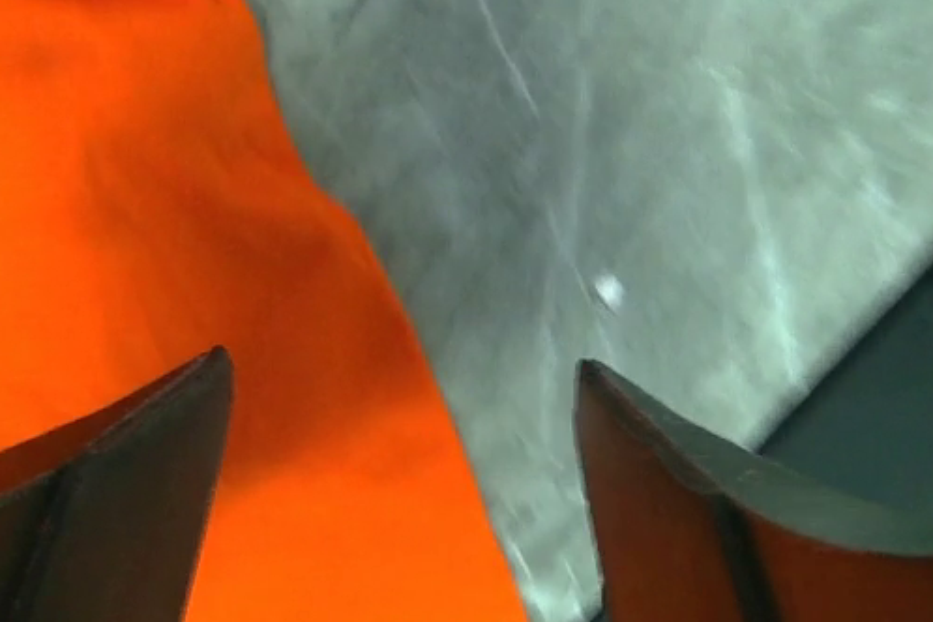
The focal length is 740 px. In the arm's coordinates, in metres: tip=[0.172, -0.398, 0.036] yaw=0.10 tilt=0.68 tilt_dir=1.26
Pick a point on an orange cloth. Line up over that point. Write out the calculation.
Orange cloth: pixel (77, 201)
Spot straight below the gripper: (377, 339)
Offset right in the picture ~ -0.059 m
Offset up in the picture ~ 0.034 m
Picture right, in the arm's axes = (cos(yaw), sin(yaw)) = (cos(0.10), sin(0.10)) = (0.995, 0.100)
Picture up, in the arm's axes = (-sin(yaw), cos(yaw)) = (-0.100, 0.995)
Move = offset right * picture right + offset up * picture up = -0.059 * (0.995, 0.100) + 0.034 * (-0.100, 0.995) = (-0.062, 0.028) m
Goal = tip + move = (0.172, -0.398) + (-0.062, 0.028) = (0.110, -0.370) m
Distance to move = sqrt((-0.062)**2 + 0.028**2) = 0.068 m
Lined up already (within 0.02 m)? 0.068 >= 0.02, so no
